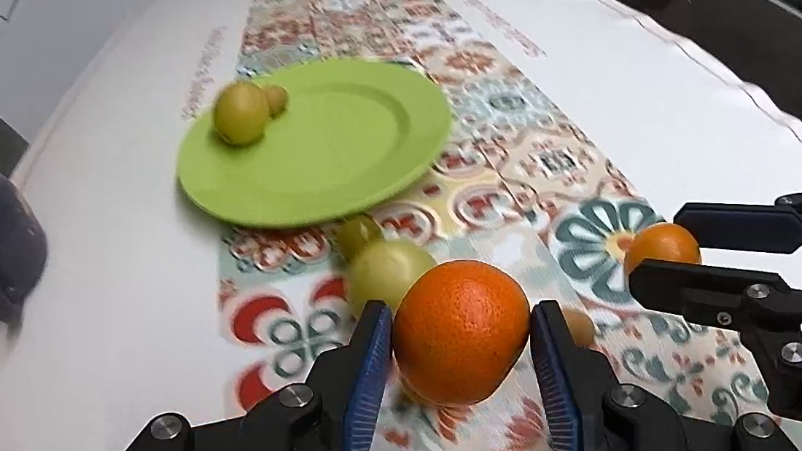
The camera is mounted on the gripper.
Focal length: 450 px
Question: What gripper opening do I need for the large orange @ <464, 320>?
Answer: approximately 1.3 in

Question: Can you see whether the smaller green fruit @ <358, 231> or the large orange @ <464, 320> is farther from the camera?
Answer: the smaller green fruit

